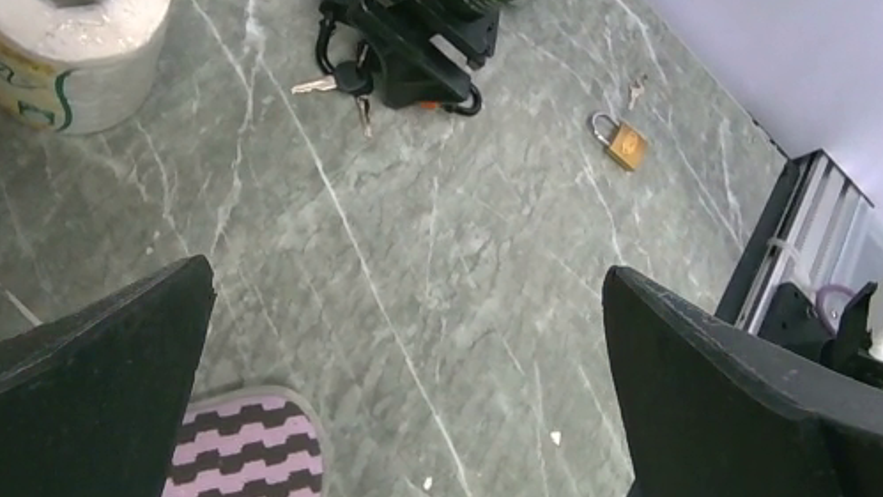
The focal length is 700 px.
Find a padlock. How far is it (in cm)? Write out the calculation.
Position in the image: (625, 147)
Edge pixels: (593, 114), (641, 161)
Apparent span = √((641 − 593)² + (161 − 114)²) = 67 px
True span ≈ 6.0 cm
Distance = focal length × true span ÷ apparent span = 700 × 6.0 ÷ 67 = 62.7 cm
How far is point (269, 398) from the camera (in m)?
0.40
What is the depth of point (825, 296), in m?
0.68
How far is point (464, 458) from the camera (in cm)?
46.0
